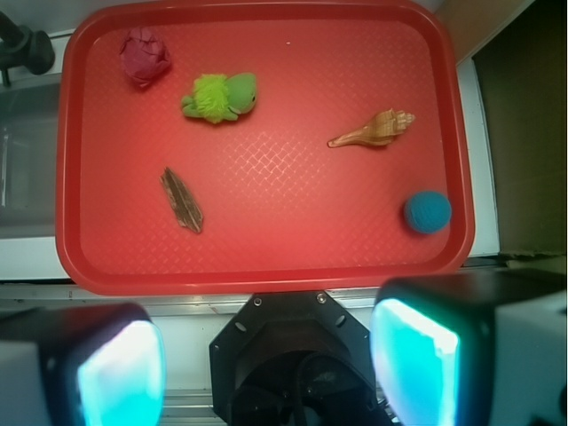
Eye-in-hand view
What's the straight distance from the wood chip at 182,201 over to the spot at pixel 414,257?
9.1 inches.

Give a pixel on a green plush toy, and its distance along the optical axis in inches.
220,97, 10.2 inches

